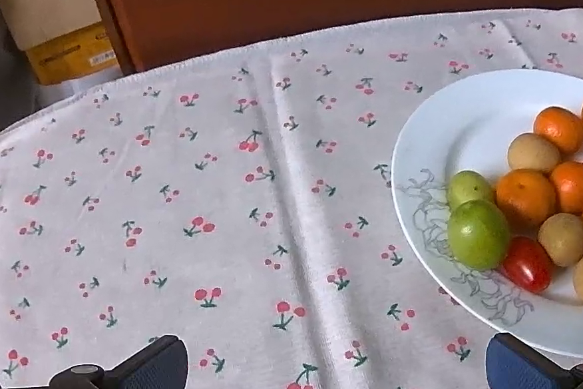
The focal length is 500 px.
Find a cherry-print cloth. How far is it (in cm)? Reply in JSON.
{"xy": [209, 200], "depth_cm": 28.5}
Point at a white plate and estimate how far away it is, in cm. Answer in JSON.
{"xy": [468, 125], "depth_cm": 30.0}
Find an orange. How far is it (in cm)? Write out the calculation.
Location: (524, 191)
Endpoints: (509, 172), (543, 221)
Apparent size = √((543 − 509)² + (221 − 172)²) = 60 px
Actual size ≈ 3.1 cm
Distance from the camera = focal length × actual size ÷ apparent size = 500 × 3.1 ÷ 60 = 25.8 cm
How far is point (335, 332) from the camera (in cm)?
23.3
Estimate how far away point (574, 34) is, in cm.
36.7
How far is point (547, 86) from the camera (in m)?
0.313
